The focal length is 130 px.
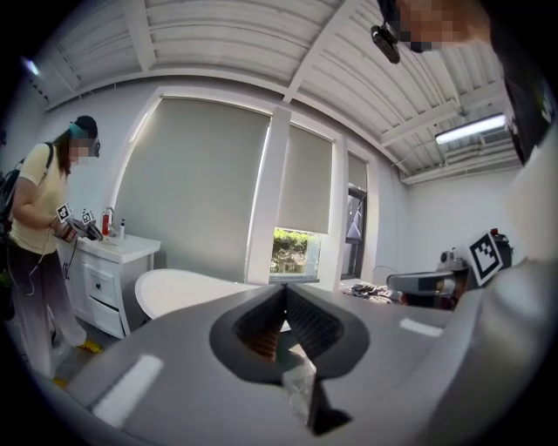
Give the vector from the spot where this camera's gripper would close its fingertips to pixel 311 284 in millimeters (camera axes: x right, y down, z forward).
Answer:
(380, 759, 1462)

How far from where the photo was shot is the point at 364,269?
1.84m

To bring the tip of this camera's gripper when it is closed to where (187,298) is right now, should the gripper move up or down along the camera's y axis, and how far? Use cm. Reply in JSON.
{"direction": "down", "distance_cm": 52.1}

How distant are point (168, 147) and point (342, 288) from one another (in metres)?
2.56

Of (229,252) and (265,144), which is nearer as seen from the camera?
(229,252)

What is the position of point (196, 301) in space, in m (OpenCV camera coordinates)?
(-0.654, 0.621, 0.815)

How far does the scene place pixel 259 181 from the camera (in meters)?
1.26

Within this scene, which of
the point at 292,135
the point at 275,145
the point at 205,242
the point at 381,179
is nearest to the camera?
the point at 205,242

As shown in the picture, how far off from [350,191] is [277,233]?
1363 mm

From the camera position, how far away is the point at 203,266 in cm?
110.4

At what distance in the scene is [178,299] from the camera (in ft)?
2.34

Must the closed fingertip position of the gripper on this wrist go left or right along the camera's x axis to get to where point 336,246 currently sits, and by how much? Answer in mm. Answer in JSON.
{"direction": "right", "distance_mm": 648}

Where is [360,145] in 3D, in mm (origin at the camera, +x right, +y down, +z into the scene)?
(1261, -1224, 1739)

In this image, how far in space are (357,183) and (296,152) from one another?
1157mm

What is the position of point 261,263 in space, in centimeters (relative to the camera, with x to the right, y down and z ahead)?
(-18.5, 38.4, 115.6)

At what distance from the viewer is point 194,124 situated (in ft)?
3.57

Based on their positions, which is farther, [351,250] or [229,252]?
[351,250]

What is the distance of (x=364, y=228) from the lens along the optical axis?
1967mm

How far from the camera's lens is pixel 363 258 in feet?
6.25

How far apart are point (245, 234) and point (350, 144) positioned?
2.00 meters

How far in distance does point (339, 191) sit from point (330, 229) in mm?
502

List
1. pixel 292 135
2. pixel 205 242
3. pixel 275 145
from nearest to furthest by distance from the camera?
pixel 205 242 → pixel 275 145 → pixel 292 135

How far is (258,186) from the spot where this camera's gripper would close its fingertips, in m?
1.24

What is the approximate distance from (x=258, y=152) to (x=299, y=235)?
1131 millimetres

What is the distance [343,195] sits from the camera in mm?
1519

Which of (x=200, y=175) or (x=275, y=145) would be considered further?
(x=275, y=145)

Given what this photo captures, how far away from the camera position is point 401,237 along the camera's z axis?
6.758 ft
